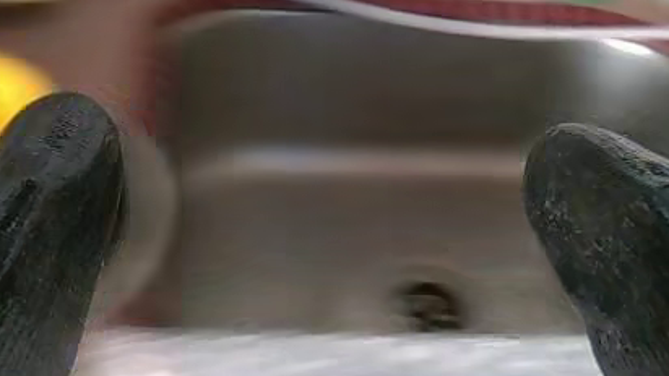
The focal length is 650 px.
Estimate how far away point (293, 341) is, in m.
0.192
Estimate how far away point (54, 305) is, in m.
0.075
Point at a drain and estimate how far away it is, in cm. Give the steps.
Position in the image: (427, 308)
Edges: (397, 306), (458, 306)
Apparent span = 458 - 397 = 61 px
Actual span: about 4.7 cm
Distance from the camera = focal length * actual span / apparent span = 650 * 4.7 / 61 = 50.1 cm
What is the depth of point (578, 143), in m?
0.091
